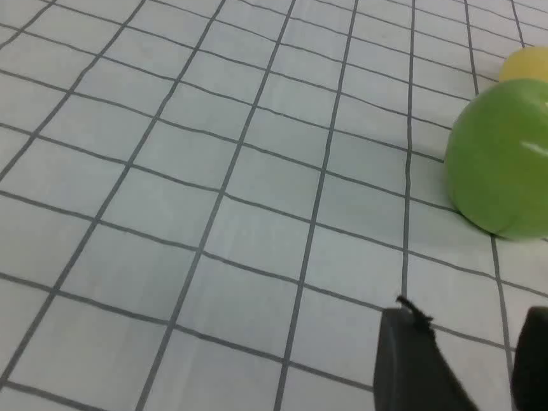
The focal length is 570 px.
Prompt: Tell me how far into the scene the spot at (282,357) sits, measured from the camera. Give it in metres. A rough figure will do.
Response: roughly 0.23 m

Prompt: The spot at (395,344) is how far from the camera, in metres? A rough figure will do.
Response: roughly 0.10 m

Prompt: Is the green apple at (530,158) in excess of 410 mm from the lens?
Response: no

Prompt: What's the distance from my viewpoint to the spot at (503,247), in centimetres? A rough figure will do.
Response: roughly 31 cm

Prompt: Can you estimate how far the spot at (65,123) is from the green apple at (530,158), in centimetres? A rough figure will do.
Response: roughly 23 cm

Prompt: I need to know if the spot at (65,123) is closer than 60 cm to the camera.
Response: yes

